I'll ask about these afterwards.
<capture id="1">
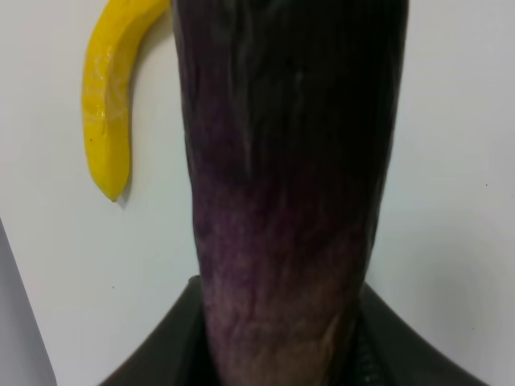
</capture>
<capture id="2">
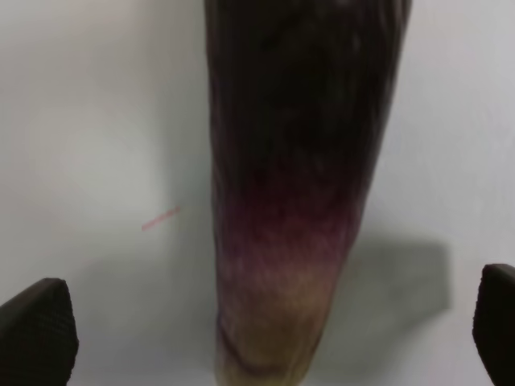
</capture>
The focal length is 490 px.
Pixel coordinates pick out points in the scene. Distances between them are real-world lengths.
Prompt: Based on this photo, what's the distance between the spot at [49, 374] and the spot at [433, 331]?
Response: 9.2 centimetres.

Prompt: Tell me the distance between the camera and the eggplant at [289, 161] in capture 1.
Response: 6.7 centimetres.

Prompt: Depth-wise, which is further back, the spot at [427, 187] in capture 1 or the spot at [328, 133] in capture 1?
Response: The spot at [427, 187] in capture 1.

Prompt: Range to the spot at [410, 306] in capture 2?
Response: 12.6 centimetres.

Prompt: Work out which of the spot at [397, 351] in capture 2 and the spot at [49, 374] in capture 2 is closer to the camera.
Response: The spot at [49, 374] in capture 2.

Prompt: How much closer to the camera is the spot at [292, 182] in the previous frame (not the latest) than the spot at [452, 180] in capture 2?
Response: 4.9 centimetres.

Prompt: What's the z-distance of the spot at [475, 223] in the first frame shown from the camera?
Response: 28.1 centimetres.

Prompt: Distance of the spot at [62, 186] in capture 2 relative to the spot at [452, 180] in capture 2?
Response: 9.8 centimetres.

